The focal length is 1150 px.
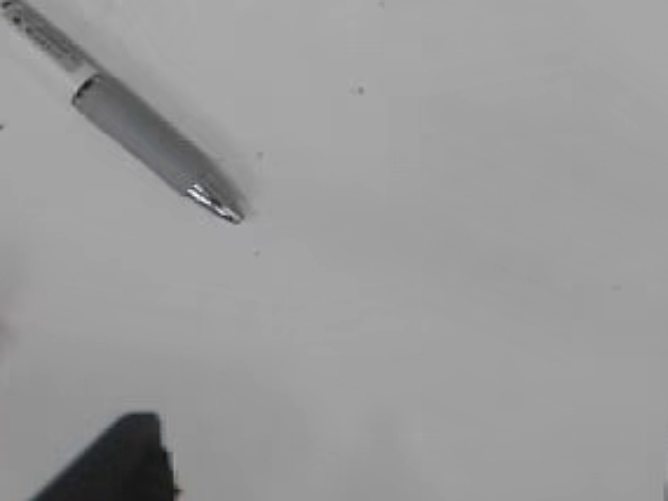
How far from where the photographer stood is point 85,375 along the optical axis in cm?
34.6

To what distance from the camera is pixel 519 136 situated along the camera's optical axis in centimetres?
30.9

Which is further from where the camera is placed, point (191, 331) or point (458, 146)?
point (191, 331)

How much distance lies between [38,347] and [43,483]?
4.2 cm

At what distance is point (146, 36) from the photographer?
1.056ft

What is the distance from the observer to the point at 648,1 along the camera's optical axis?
29.6 centimetres

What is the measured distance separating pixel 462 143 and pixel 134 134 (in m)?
0.090

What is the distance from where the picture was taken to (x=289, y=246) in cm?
32.7

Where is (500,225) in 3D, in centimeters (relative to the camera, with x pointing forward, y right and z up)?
(31.5, 4.6, 0.7)

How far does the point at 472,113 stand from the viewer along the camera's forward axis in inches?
12.21

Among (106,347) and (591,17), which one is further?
(106,347)

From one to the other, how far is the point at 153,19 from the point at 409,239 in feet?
0.306

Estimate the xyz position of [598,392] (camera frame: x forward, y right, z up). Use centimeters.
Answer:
(32.0, 7.4, -4.0)

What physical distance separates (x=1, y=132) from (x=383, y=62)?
0.365ft

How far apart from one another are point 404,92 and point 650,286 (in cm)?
8.6

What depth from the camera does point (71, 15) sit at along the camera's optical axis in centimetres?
32.5

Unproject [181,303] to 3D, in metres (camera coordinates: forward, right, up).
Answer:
(0.336, -0.043, -0.015)

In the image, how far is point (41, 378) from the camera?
349 millimetres

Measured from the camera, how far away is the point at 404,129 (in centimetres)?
31.4

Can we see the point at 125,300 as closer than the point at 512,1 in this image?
No
